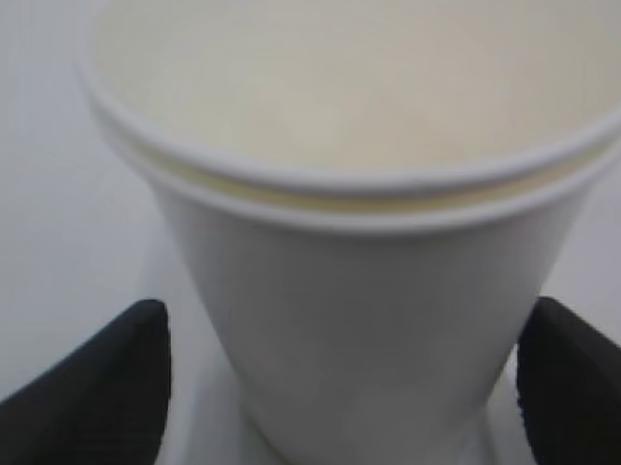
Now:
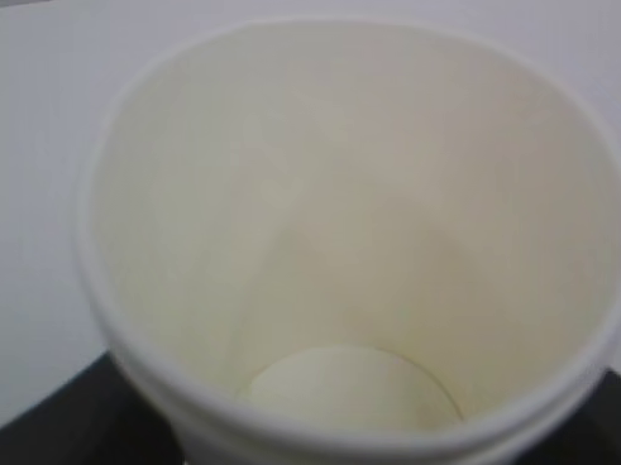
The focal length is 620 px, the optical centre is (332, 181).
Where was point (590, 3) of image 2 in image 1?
out of view
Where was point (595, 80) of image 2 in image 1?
out of view
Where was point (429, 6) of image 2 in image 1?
out of view
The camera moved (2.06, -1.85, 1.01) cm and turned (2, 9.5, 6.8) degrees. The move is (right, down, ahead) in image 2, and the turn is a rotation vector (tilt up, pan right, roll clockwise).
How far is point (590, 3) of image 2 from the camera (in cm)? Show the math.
Match in image 1: out of view, so can't triangulate
Estimated depth ≈ 30.4 cm
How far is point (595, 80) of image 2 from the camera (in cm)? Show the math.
Match in image 1: out of view, so can't triangulate
Estimated depth ≈ 24.6 cm
